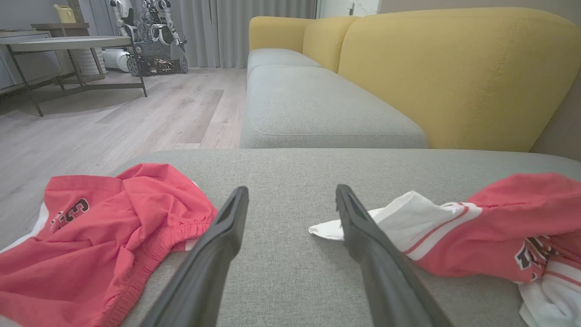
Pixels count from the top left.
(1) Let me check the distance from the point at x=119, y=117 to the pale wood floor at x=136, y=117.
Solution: 11.5 cm
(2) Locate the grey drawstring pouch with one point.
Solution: I'd need a view that shows the grey drawstring pouch, and this one doesn't.
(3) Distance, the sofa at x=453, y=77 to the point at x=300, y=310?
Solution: 75.4 cm
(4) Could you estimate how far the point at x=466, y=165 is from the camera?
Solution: 40.1 cm
